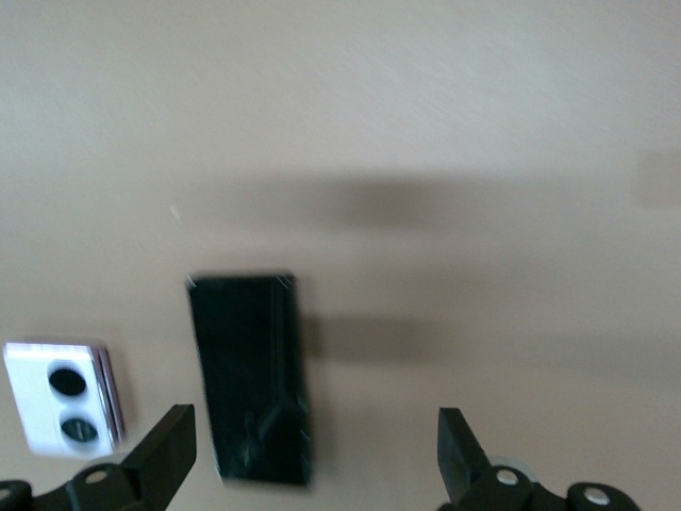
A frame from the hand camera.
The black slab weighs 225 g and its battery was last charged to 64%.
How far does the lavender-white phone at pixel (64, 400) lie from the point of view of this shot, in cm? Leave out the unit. 30.5
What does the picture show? A black phone-like slab and a small pale device with two dark round lenses lie on a plain beige surface, with two black gripper fingers at the bottom edge.
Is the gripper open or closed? Open
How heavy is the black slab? 225 g
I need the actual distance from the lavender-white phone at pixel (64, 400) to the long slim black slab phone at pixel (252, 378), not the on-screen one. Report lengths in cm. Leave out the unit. 15.3
